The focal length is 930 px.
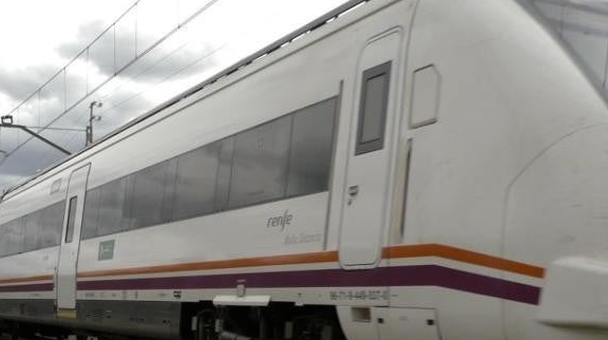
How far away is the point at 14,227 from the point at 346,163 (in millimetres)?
15453

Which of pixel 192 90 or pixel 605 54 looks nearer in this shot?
pixel 605 54

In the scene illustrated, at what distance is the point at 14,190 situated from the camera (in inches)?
906

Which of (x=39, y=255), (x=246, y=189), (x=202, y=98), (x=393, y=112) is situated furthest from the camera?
(x=39, y=255)

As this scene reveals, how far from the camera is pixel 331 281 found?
7.49 metres

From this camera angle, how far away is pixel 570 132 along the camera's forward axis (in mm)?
5733

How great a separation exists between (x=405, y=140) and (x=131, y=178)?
692 cm

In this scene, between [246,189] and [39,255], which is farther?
[39,255]

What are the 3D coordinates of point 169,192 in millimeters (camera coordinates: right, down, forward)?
(-1669, 280, 11373)

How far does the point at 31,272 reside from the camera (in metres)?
18.2

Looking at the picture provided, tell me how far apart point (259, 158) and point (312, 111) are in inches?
42.3

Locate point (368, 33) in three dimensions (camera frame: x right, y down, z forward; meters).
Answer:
(0.52, -1.12, 7.69)

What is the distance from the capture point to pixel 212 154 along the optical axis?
410 inches

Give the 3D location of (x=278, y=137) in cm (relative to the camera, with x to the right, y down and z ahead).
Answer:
(-26, -31, 896)

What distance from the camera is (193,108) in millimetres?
11554

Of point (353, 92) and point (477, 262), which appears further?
point (353, 92)

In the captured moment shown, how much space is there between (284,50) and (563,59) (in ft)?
12.7

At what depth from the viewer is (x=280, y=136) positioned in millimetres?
8923

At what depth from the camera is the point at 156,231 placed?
37.7 ft

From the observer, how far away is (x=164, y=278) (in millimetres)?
10968

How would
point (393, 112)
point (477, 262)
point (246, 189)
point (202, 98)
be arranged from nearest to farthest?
point (477, 262), point (393, 112), point (246, 189), point (202, 98)

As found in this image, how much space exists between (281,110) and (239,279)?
5.60 feet

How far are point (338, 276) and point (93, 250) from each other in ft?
25.1
